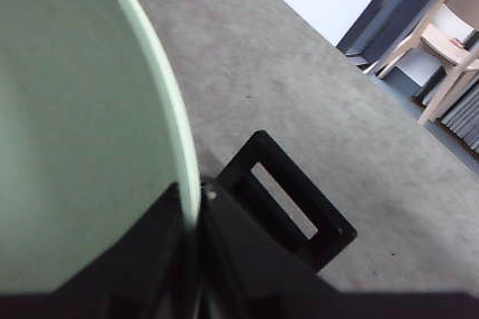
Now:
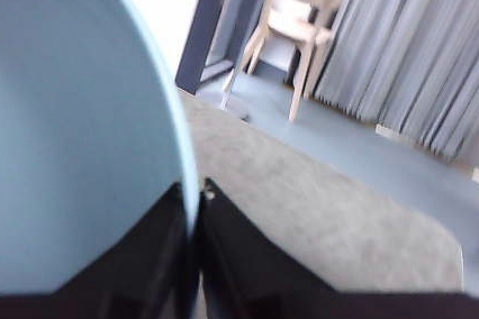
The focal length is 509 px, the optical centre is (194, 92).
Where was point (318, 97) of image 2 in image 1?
[446, 123]
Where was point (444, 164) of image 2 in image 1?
out of view
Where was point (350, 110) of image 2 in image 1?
[475, 147]
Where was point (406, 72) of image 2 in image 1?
out of view
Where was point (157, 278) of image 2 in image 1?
on the gripper
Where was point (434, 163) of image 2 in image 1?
out of view
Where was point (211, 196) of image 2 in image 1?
on the gripper
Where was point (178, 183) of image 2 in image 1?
on the gripper
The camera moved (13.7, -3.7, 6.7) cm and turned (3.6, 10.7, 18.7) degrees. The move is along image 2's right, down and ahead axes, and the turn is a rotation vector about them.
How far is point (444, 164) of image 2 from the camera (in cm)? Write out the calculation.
Same point in image 1: out of view, so can't triangulate
Estimated depth ≈ 286.0 cm
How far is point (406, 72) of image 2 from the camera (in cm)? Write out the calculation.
Same point in image 1: out of view, so can't triangulate
Estimated depth ≈ 277.8 cm
